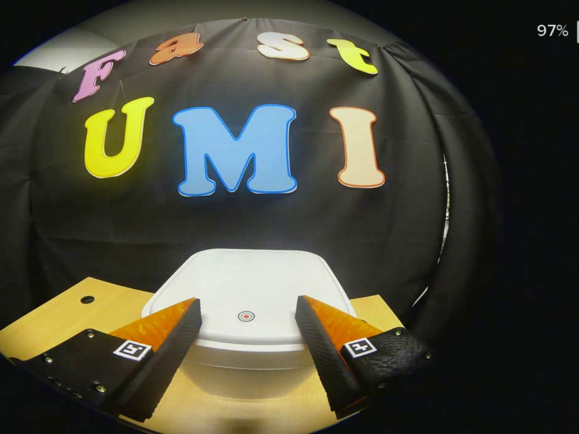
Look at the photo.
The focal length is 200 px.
What's the depth to the desk seen at <110, 314>? Measure in inches. Answer in JSON.
Answer:
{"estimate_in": 11.4}
In terms of distance from the camera, does point <145, 221> exceed point <164, 342>? Answer in JSON.
Answer:
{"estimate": true}
how far away is point <113, 310> from the camera in this shot
Measure in inches. Answer in JSON.
Answer:
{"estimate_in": 12.2}
